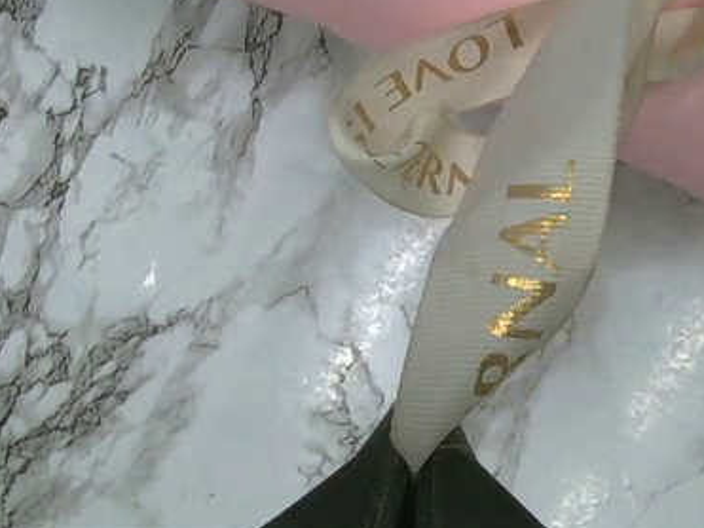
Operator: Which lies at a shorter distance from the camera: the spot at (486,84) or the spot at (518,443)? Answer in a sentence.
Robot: Of the spot at (486,84) and the spot at (518,443), nearest the camera position is the spot at (486,84).
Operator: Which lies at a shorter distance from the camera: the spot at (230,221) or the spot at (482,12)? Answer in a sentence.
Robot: Of the spot at (230,221) and the spot at (482,12), nearest the camera position is the spot at (482,12).
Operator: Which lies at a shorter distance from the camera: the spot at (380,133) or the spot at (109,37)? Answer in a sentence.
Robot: Of the spot at (380,133) and the spot at (109,37), nearest the camera position is the spot at (380,133).
